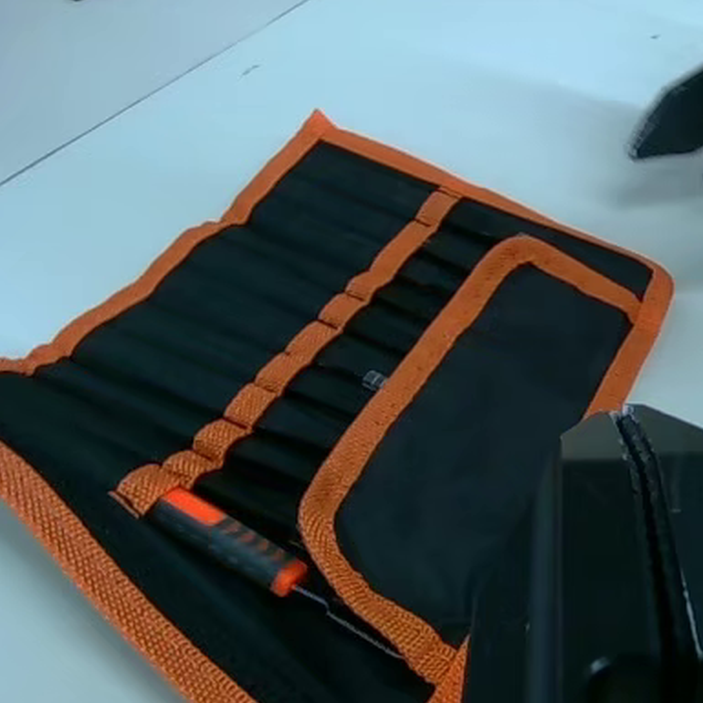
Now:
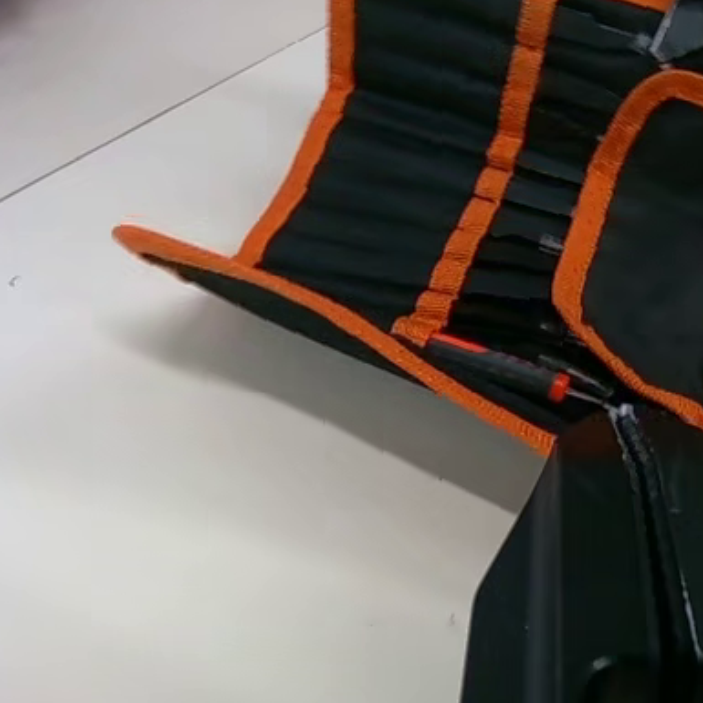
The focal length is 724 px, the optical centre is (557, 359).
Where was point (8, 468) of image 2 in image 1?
out of view
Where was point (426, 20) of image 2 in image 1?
moved
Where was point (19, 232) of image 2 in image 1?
out of view
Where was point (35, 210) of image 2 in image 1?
out of view
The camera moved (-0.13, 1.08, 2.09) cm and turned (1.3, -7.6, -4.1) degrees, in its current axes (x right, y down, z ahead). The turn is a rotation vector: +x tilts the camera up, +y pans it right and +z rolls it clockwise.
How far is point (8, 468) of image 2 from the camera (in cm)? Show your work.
Same point in image 1: out of view, so can't triangulate
Estimated depth ≈ 16.8 cm
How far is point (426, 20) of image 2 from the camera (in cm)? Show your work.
Same point in image 1: it moved, so can't triangulate
Estimated depth ≈ 24.1 cm
